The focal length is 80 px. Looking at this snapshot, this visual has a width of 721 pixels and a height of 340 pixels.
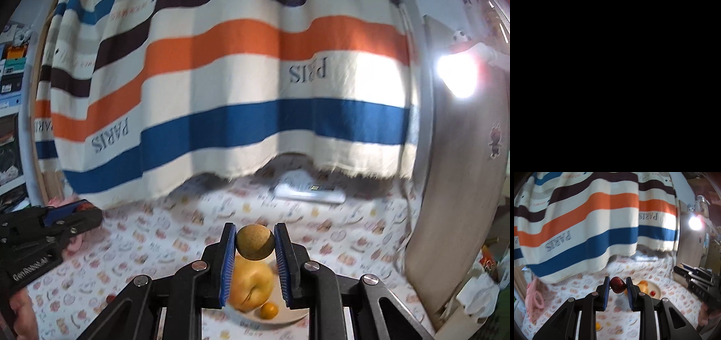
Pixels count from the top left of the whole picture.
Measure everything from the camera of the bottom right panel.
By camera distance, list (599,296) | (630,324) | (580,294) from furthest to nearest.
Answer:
1. (580,294)
2. (630,324)
3. (599,296)

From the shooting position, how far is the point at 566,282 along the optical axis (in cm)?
32.0

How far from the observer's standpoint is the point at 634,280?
1.452 ft

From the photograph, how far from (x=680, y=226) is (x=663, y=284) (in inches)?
16.96

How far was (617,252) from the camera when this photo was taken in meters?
0.320

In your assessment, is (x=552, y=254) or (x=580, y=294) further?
(x=580, y=294)

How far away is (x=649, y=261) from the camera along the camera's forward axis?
416mm

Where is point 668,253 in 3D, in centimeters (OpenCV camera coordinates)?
(38.1, -3.3, 50.6)

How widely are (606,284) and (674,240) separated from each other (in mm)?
449

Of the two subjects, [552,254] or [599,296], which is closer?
[599,296]

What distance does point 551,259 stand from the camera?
24.4cm

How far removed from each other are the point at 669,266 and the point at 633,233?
1.381 feet

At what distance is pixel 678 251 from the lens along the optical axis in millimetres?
445

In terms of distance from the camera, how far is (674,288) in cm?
37.9

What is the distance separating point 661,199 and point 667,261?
15.41 inches

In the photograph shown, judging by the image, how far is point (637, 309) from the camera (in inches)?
2.48

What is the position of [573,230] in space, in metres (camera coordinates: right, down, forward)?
(-0.158, -0.101, 0.246)
